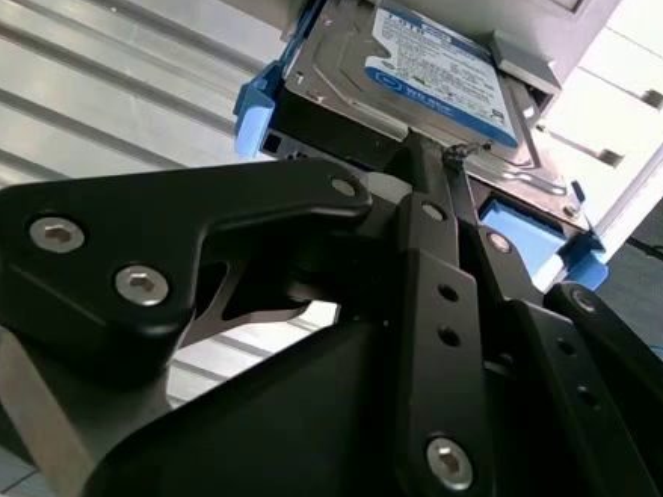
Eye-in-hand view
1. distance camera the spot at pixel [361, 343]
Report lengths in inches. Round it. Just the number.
3
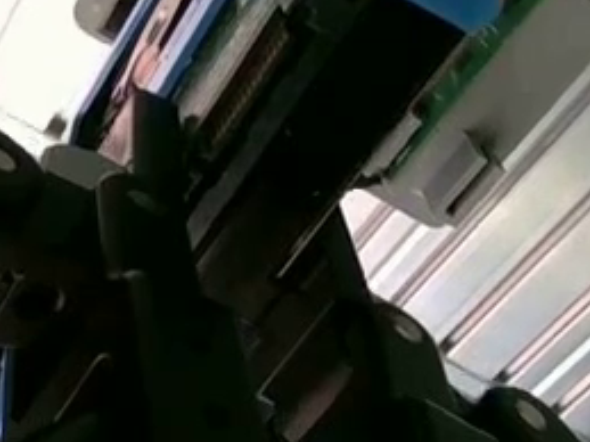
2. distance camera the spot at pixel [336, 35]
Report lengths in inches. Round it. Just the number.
5
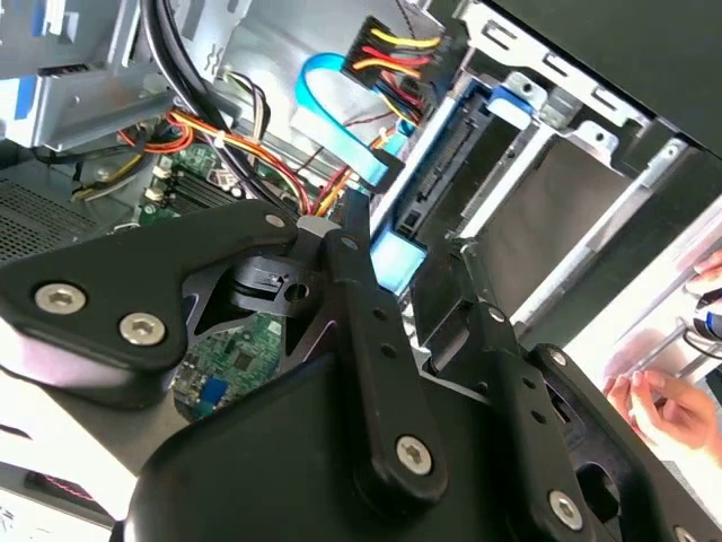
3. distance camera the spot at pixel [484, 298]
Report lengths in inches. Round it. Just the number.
5
